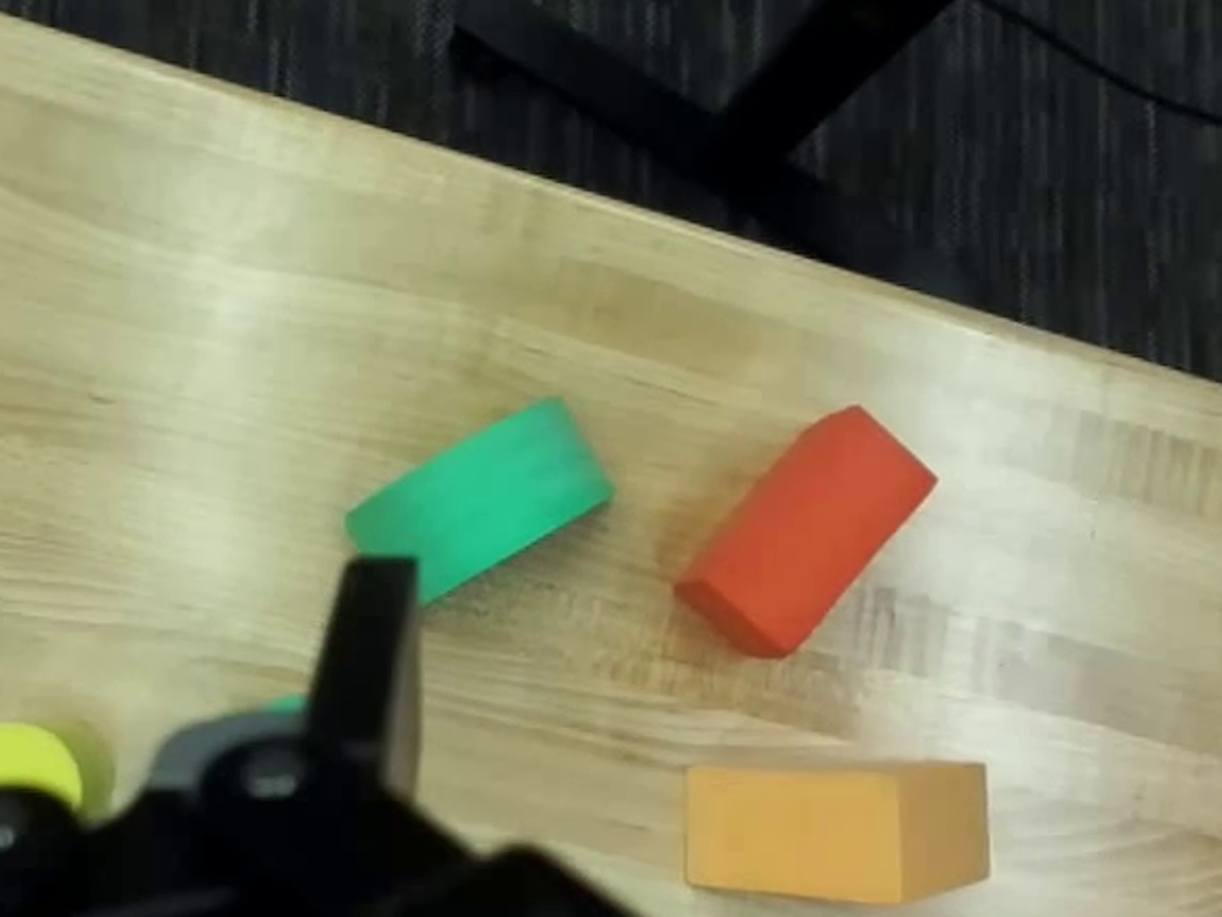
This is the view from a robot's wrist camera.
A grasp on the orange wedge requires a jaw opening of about four centimetres.
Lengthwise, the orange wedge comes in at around ten centimetres.
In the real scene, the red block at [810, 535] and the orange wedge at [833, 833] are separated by nine centimetres, point to point.
